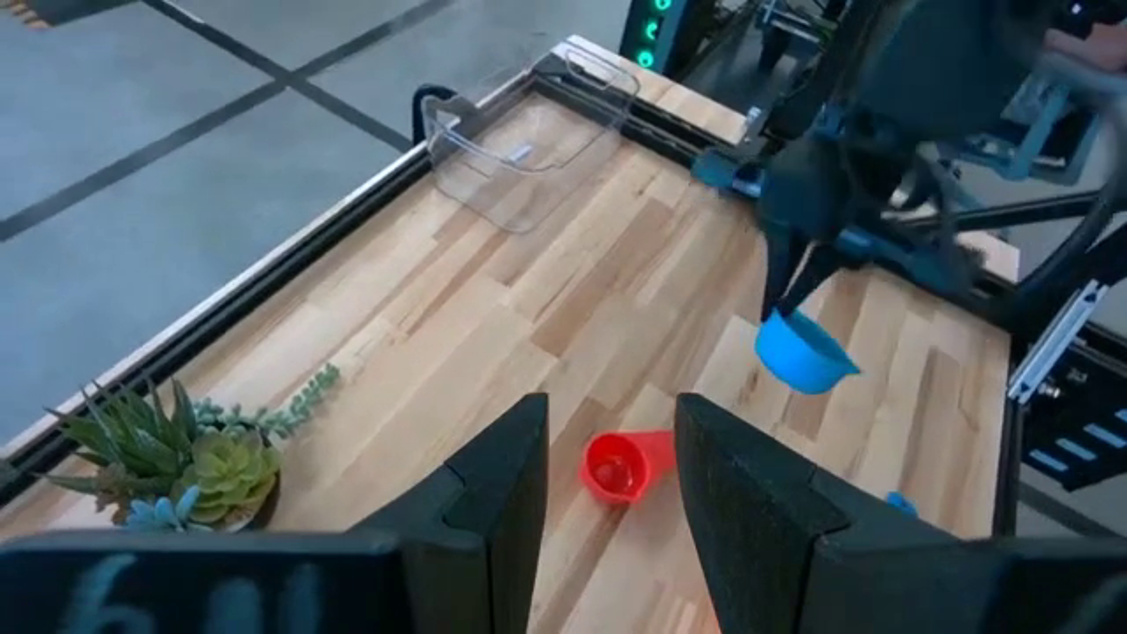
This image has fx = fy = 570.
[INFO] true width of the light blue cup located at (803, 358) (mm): 58
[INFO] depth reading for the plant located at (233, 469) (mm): 401
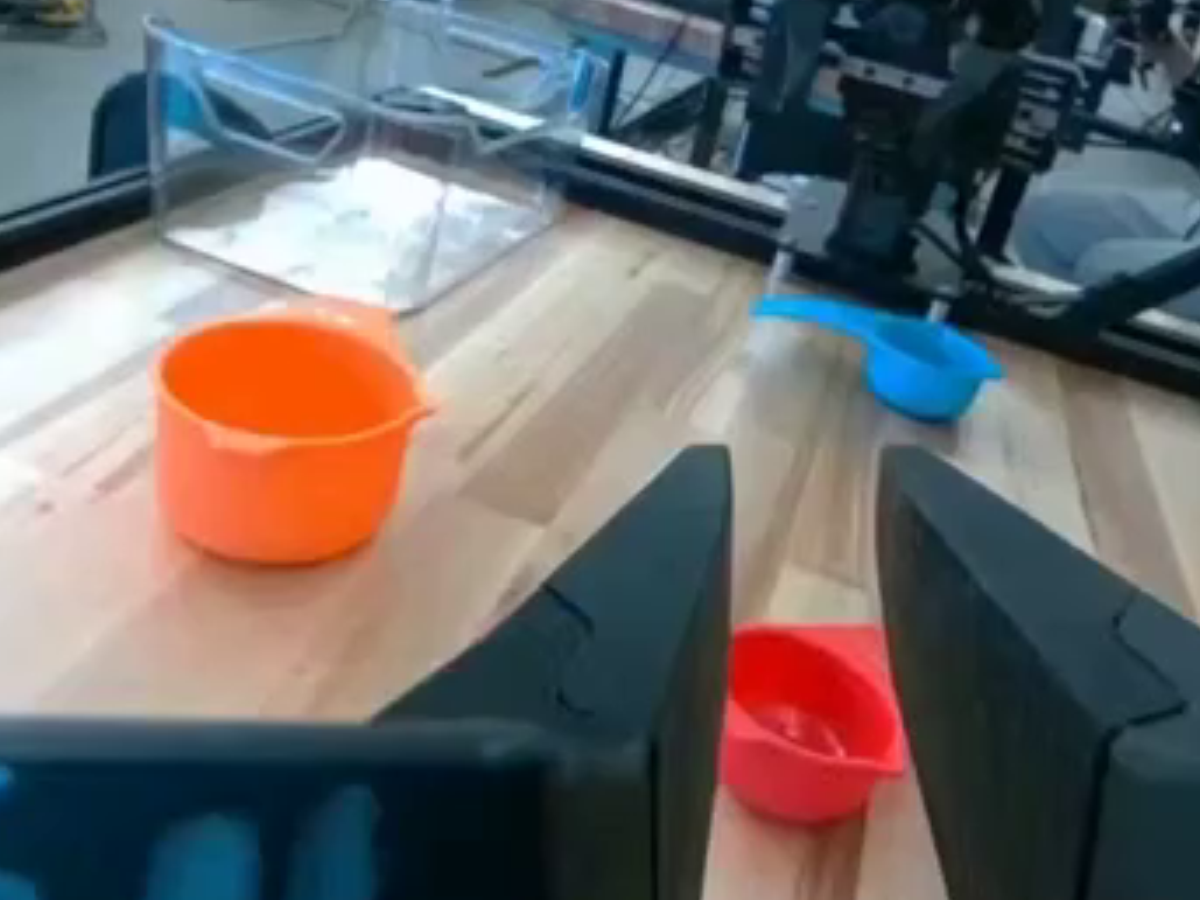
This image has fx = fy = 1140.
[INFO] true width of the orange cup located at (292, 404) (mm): 74
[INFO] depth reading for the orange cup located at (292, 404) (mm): 412
